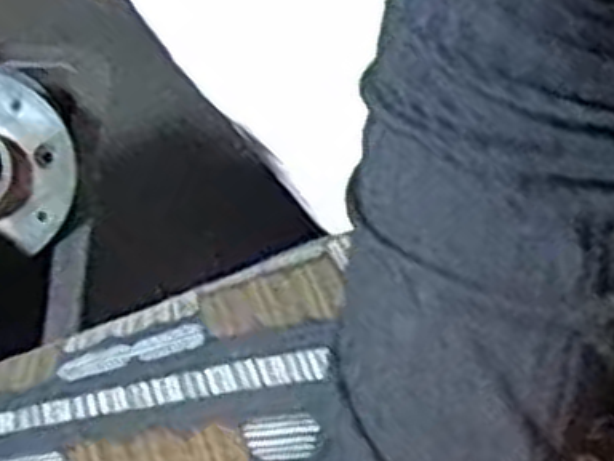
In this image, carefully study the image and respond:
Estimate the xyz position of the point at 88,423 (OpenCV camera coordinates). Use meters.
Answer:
(-0.072, 0.064, 0.402)

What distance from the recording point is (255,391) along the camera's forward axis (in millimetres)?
410

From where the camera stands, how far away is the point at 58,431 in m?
0.402

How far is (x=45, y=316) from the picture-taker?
23.22 inches

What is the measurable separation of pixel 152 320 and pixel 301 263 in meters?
0.059

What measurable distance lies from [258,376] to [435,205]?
0.100 metres

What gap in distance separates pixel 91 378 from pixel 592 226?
0.571 feet

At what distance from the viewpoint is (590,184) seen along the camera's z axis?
34.9 cm

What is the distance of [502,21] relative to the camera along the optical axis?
0.322 metres

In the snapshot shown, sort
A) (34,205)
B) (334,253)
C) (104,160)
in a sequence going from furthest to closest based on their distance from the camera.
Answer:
(104,160) > (34,205) > (334,253)

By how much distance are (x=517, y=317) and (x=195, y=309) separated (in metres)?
0.138

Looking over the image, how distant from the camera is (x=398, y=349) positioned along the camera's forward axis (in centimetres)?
35.8

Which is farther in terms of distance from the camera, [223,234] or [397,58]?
[223,234]

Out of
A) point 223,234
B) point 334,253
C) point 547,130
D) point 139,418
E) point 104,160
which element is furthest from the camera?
point 223,234

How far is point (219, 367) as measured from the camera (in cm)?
41.2

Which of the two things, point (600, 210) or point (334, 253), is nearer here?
point (600, 210)

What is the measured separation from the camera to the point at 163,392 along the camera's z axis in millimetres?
408

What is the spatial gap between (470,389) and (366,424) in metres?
0.035

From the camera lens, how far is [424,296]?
13.83 inches

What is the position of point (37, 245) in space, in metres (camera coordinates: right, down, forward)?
(-0.131, 0.007, 0.591)

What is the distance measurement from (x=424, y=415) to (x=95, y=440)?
0.368ft

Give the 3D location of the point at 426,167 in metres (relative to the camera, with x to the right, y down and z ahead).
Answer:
(0.034, -0.018, 0.351)

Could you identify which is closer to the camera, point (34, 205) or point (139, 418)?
point (139, 418)
